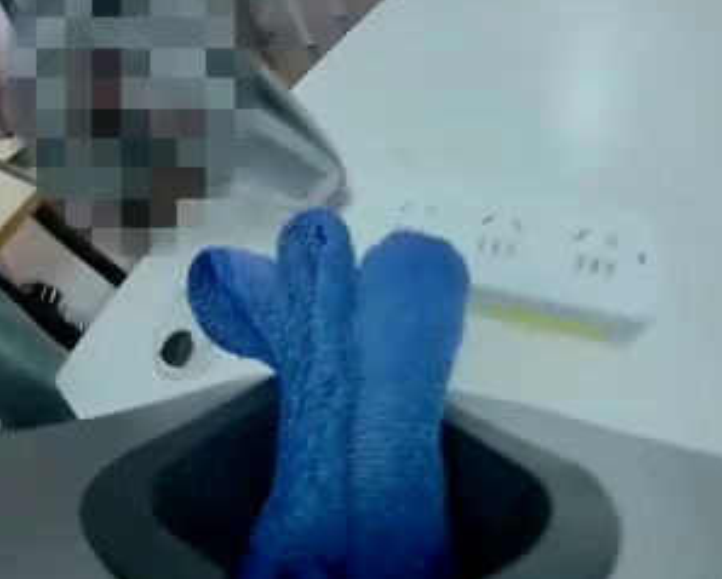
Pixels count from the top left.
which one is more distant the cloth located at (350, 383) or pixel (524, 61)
pixel (524, 61)
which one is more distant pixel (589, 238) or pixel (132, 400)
pixel (132, 400)
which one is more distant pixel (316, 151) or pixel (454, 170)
pixel (454, 170)
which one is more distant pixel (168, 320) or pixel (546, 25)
pixel (546, 25)
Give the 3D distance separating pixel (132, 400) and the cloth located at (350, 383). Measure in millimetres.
185
